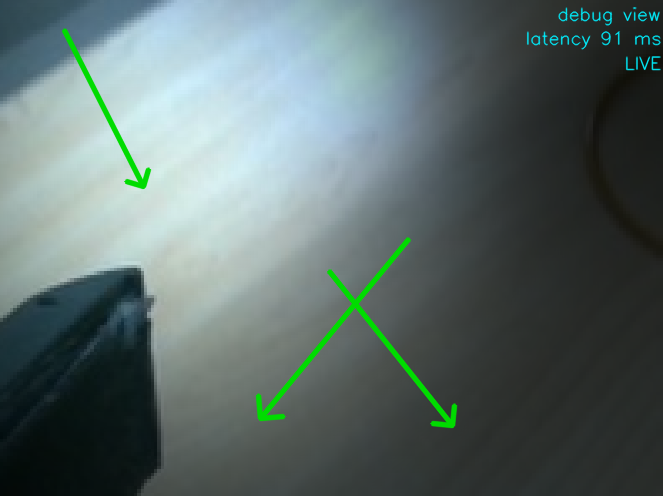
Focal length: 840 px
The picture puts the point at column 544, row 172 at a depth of 0.377 meters.
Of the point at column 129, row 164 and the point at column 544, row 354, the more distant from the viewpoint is the point at column 129, row 164.
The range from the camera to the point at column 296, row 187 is 0.403 meters.
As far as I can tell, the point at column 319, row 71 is 0.453 meters from the camera.
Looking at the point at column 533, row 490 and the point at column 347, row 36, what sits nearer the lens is the point at column 533, row 490.
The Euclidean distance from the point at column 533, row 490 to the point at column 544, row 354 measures 0.055 meters.
